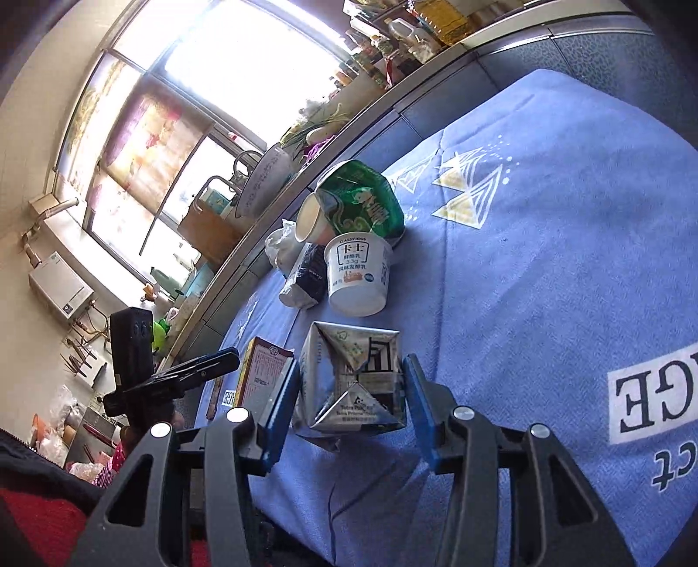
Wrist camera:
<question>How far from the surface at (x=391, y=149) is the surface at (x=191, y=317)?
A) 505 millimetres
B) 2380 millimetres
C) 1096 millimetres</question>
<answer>C</answer>
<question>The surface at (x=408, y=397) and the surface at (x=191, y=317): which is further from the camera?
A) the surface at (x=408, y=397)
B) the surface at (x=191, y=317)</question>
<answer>B</answer>
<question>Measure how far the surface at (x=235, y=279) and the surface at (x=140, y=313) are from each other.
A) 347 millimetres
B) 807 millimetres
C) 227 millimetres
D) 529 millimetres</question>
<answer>B</answer>
